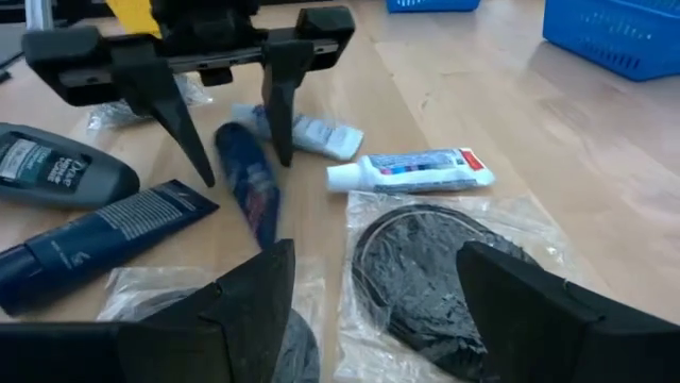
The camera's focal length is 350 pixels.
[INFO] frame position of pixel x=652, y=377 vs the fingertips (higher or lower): lower
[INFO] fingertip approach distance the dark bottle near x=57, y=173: 95 mm
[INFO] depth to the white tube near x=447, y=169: 212 mm
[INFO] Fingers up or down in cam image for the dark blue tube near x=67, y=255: down
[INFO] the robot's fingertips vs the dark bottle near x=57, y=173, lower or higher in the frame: lower
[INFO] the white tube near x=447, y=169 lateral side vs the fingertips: right
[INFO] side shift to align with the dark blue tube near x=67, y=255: left by 139 mm
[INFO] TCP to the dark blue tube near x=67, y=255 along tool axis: 45 mm
